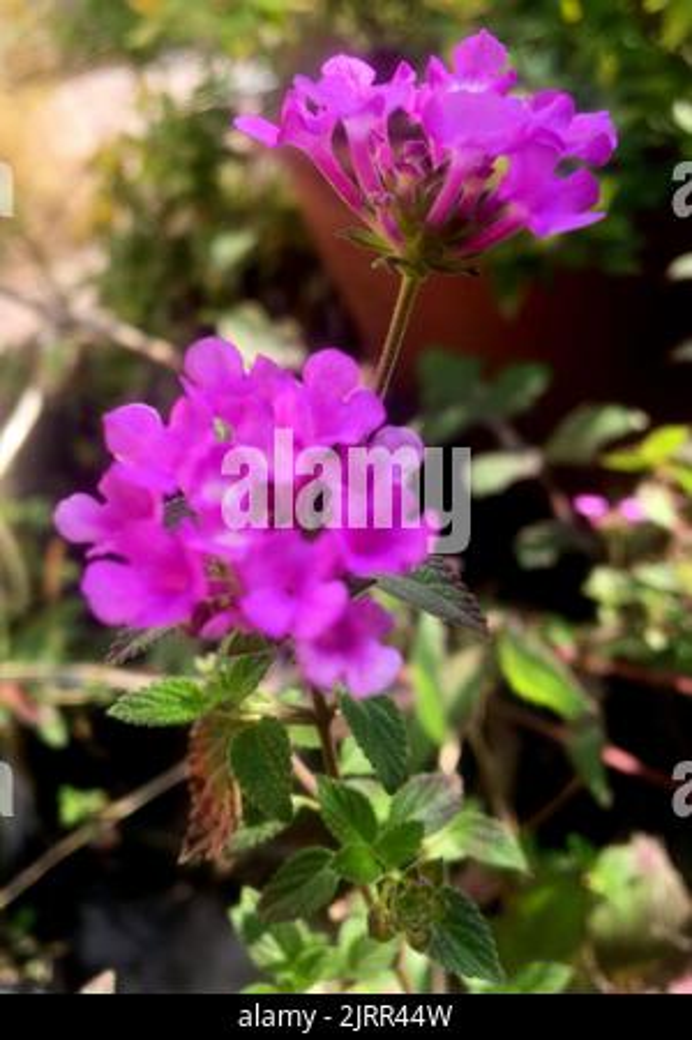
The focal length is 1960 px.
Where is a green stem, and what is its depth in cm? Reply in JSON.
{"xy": [397, 330], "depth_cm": 16.0}
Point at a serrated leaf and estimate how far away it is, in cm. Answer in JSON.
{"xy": [211, 789], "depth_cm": 16.4}
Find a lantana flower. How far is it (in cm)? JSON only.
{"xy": [444, 151], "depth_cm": 15.8}
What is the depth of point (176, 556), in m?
0.14
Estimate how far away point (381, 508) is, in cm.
14.5
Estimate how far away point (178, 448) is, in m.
0.15
